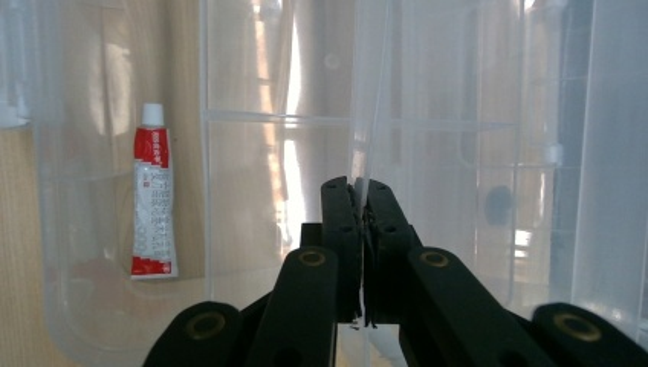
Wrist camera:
The z-distance from the camera to the surface at (38, 285) is 23.5 cm.
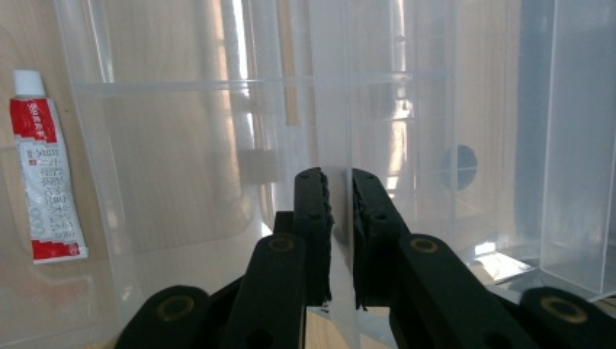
The z-distance from the camera to the surface at (227, 112) is 25.3 cm.
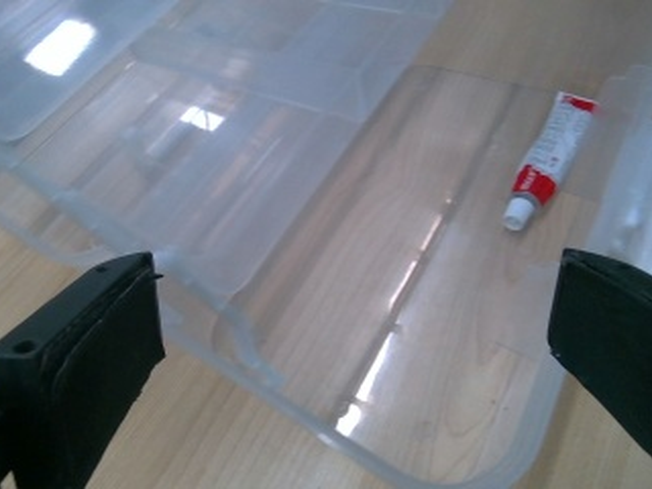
The z-distance from the camera to the surface at (280, 278) is 30.1 cm.
